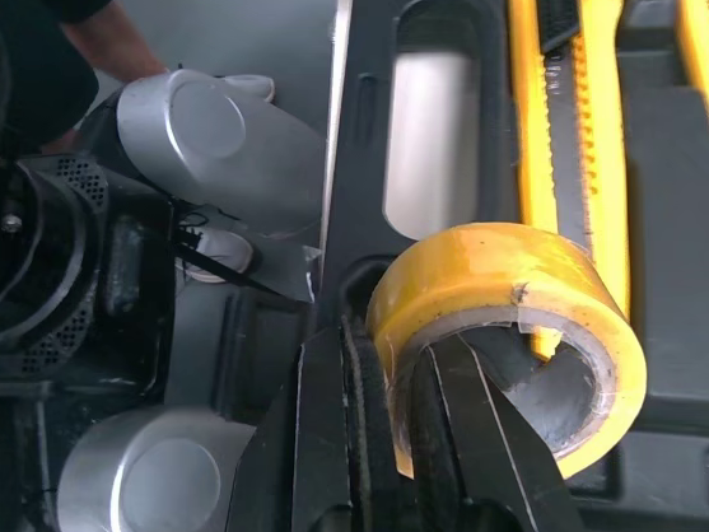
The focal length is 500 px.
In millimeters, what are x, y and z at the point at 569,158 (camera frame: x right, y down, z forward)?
(60, -30, 142)

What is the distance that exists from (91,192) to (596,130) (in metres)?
0.220

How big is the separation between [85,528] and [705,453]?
26.6cm

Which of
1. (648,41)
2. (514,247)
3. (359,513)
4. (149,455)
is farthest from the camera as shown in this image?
(149,455)

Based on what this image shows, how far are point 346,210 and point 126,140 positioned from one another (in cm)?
25.6

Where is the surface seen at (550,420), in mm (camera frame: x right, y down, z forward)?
(39, 31, 99)

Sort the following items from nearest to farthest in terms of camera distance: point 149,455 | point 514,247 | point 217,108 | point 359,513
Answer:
point 359,513
point 514,247
point 149,455
point 217,108

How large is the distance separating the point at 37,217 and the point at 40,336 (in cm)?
5.5

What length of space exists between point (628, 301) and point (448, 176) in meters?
0.063

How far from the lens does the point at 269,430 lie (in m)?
0.067

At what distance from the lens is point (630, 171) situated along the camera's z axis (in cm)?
13.9

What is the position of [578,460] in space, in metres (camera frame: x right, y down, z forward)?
(0.043, 0.037, 0.096)

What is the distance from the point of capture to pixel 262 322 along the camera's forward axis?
12.3cm

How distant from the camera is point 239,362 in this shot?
0.385 feet

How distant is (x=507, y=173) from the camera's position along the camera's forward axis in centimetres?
14.5

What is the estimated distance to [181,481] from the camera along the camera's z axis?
0.882 ft

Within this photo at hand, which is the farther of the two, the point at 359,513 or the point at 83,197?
the point at 83,197

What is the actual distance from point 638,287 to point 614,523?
0.057m

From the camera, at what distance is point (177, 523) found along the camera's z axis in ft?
0.862

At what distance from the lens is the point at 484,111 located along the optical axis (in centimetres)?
15.3

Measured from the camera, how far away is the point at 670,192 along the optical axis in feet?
0.445

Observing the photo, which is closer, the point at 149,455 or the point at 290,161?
the point at 149,455

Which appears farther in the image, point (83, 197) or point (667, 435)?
point (83, 197)
